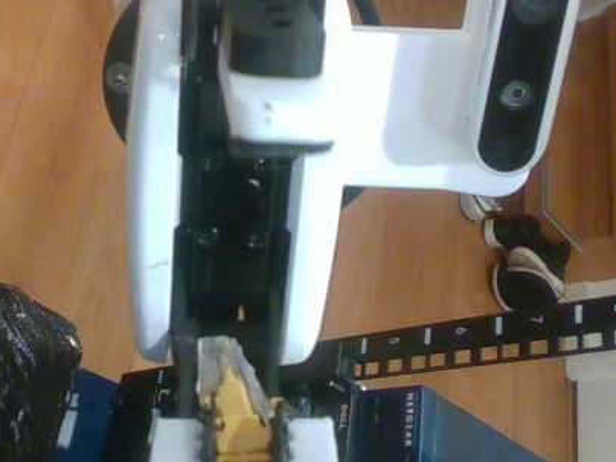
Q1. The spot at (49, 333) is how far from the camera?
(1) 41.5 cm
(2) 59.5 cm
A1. (2) 59.5 cm

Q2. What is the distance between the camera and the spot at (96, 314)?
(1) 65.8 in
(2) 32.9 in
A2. (1) 65.8 in

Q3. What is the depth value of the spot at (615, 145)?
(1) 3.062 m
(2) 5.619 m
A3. (1) 3.062 m

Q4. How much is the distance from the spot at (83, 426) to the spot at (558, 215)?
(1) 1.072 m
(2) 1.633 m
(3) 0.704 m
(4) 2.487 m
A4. (4) 2.487 m

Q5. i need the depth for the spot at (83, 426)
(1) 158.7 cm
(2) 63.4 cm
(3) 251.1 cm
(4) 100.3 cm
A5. (2) 63.4 cm

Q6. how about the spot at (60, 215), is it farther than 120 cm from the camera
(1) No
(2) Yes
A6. (2) Yes

